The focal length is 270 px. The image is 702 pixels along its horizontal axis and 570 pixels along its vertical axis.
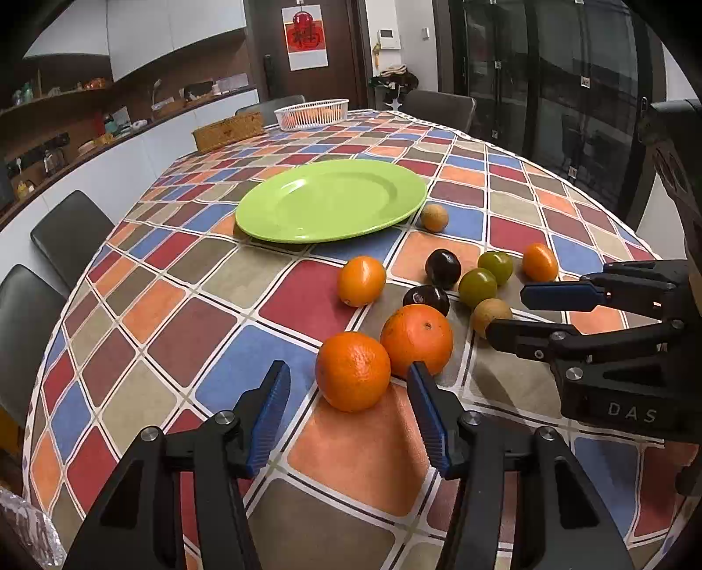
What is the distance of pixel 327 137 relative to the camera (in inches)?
22.65

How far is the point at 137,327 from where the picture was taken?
0.625 ft

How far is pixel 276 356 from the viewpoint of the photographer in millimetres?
161

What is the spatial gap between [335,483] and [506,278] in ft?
0.566

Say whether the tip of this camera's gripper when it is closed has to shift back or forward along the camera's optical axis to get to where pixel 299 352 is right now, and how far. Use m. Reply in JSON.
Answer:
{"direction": "forward", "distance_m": 0.031}

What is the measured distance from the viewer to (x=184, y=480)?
0.104m

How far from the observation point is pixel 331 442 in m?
0.121

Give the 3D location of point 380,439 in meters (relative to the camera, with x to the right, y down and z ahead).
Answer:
(0.016, 0.070, 0.120)

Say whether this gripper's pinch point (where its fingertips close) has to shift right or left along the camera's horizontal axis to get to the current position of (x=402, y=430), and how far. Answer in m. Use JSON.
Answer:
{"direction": "right", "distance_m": 0.027}

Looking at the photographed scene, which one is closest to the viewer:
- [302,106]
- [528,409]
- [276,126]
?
[528,409]

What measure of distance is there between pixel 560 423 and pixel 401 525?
10.3 centimetres

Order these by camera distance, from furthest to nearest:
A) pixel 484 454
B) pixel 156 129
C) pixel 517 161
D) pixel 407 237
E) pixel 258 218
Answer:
pixel 156 129
pixel 517 161
pixel 258 218
pixel 407 237
pixel 484 454

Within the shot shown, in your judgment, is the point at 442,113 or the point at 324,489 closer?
the point at 324,489

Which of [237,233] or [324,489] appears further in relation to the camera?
[237,233]

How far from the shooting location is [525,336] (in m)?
0.107

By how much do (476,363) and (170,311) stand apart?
0.784 ft

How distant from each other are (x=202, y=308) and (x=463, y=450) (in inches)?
8.07

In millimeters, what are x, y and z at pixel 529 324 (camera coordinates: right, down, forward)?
(86, 12, 107)

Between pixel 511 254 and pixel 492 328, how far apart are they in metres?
0.120

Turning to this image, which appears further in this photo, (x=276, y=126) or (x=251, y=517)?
(x=276, y=126)

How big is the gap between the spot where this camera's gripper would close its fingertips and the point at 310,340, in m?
0.044

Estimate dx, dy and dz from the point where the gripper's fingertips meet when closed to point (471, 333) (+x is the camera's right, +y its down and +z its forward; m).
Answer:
(0.079, -0.013, 0.028)

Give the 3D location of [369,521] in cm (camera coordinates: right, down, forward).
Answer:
(1.0, 10.1, 9.1)

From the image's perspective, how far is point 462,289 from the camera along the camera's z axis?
0.164 meters

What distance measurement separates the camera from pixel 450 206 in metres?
0.272

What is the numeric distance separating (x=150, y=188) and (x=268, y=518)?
80.9 cm

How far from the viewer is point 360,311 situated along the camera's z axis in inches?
7.08
